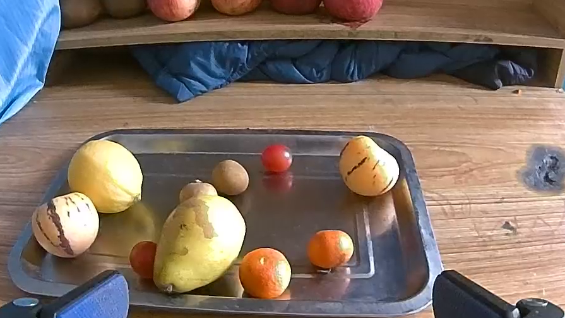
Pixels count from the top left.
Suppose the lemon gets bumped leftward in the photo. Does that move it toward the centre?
no

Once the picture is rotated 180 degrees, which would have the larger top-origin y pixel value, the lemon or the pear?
the lemon

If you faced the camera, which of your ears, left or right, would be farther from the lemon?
left

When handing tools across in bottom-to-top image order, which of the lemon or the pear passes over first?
the pear

